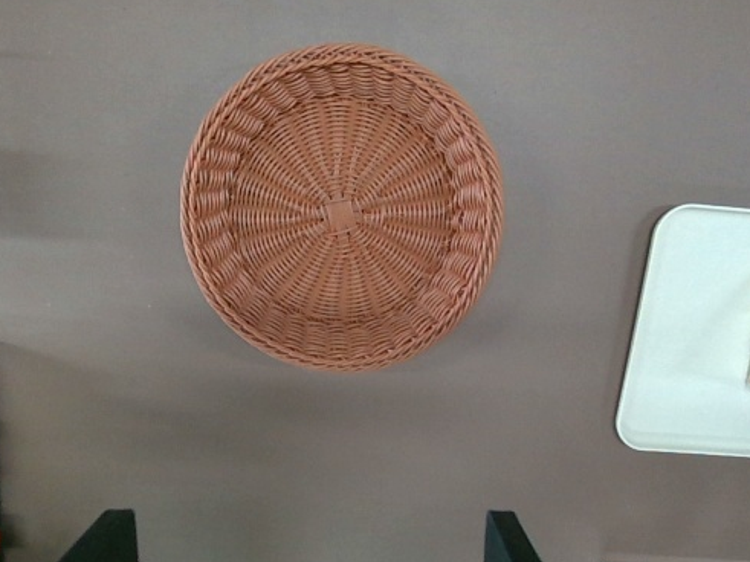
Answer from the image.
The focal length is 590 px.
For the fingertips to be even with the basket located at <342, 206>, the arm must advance 17 inches.
